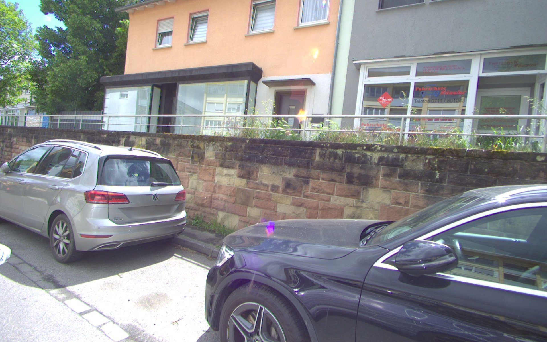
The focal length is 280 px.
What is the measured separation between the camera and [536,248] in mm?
2362

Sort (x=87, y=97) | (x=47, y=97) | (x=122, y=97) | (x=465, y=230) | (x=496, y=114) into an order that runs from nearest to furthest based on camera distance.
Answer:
(x=465, y=230) → (x=496, y=114) → (x=122, y=97) → (x=87, y=97) → (x=47, y=97)

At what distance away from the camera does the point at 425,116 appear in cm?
390

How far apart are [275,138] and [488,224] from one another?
3.72 meters

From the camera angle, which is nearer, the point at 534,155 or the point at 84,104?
the point at 534,155

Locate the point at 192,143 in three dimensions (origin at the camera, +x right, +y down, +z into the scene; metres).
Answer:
(-1.78, -0.72, 6.05)

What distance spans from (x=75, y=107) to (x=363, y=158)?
665 inches

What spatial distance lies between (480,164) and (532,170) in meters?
0.49

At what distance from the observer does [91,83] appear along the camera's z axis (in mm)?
14157

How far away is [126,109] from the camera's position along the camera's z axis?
1278 centimetres

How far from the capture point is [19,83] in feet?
63.9

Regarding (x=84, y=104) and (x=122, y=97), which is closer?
(x=122, y=97)

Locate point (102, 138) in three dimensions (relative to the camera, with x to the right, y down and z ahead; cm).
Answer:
(-482, -107, 787)

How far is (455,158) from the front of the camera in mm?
3593

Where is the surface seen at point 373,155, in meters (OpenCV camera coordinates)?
(1.46, -0.33, 4.16)

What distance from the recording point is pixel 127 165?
390 centimetres

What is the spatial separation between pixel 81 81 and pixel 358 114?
587 inches

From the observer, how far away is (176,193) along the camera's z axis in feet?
14.4

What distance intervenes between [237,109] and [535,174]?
27.2 feet

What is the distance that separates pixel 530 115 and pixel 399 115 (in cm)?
145

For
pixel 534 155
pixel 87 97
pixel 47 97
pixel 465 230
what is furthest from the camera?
pixel 47 97

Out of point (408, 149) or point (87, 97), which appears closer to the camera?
point (408, 149)

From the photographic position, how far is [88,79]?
553 inches
